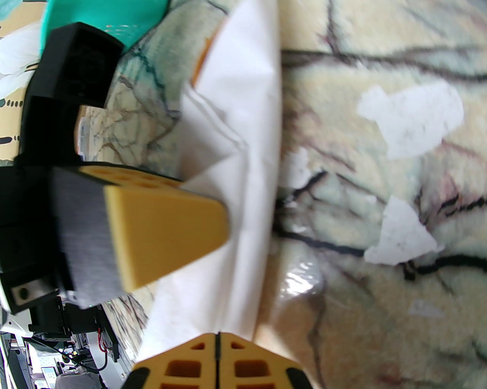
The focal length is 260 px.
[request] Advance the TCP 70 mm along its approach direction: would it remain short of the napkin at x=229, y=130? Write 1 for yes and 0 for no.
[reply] 0
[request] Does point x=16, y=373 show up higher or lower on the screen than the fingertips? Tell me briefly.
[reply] Point x=16, y=373 is lower in the photo.
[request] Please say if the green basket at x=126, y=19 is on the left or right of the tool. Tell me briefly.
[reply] Looks like left.
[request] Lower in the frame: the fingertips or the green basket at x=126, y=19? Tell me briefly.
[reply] In the frame, the fingertips appear lower than the green basket at x=126, y=19.
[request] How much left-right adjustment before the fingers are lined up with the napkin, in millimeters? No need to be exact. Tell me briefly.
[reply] 1 mm to the right, more or less.
